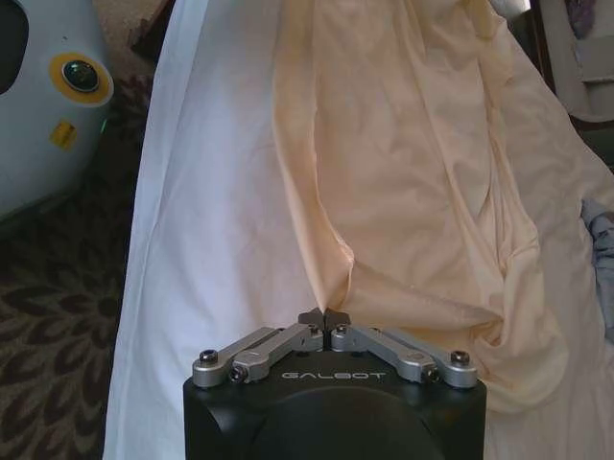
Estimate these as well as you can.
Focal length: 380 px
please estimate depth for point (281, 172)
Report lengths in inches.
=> Approximately 14.1 in.
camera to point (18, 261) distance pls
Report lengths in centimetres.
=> Approximately 71.3 cm.
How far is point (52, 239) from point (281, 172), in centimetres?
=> Approximately 63.9 cm.
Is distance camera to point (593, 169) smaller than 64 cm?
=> No.
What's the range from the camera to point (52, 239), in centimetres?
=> Approximately 76.1 cm.
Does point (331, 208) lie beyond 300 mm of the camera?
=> Yes.
